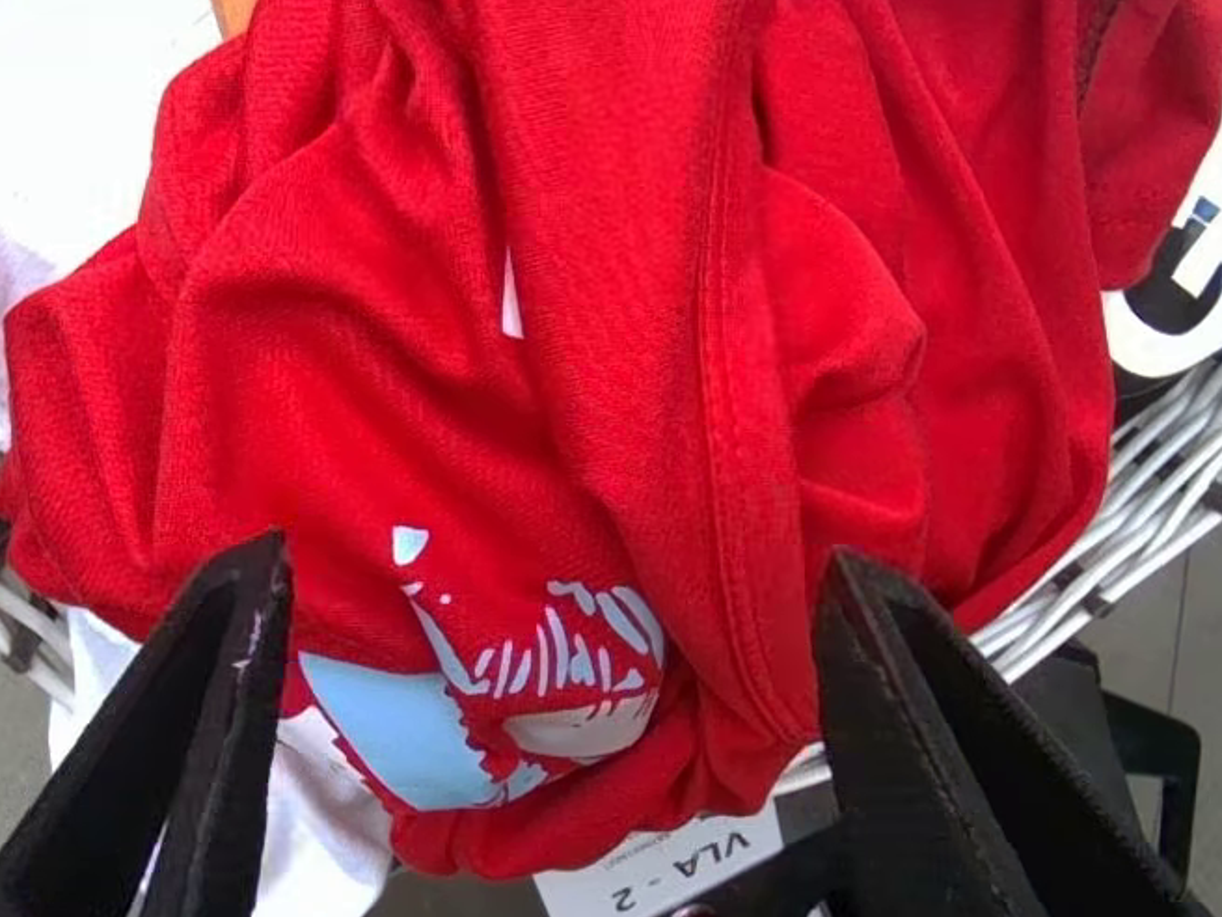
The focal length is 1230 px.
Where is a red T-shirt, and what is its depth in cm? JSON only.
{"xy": [559, 319], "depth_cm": 17.3}
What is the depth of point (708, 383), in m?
0.175
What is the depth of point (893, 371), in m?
0.188
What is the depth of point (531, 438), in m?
0.183
